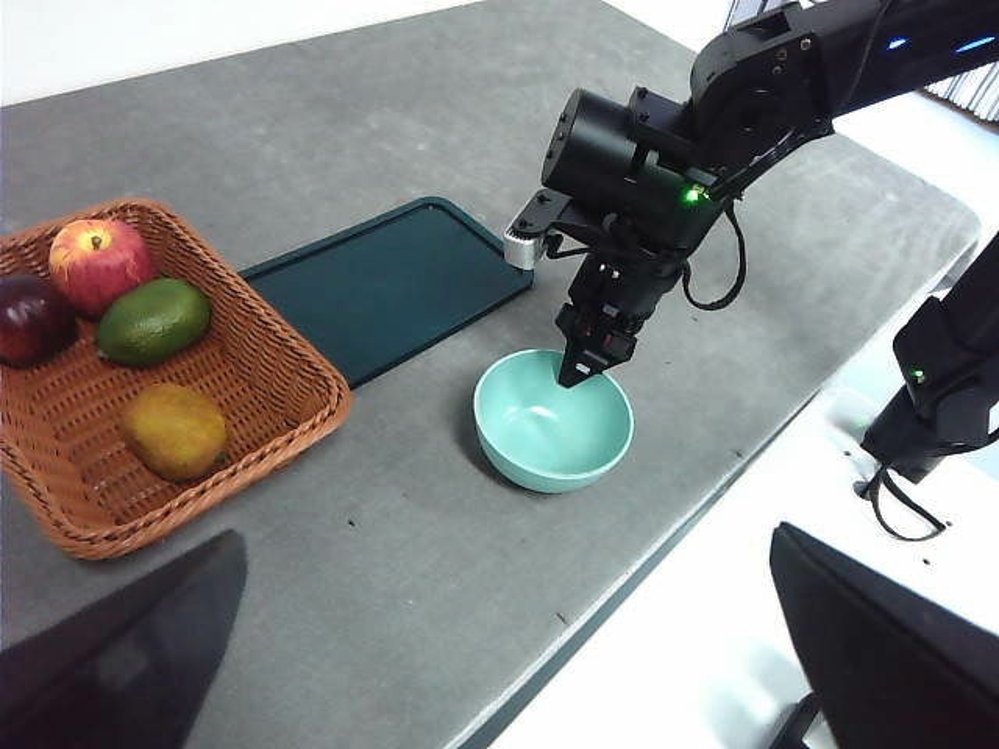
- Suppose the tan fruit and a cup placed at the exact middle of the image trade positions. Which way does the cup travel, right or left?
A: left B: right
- A
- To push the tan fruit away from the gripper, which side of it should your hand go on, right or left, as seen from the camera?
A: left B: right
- B
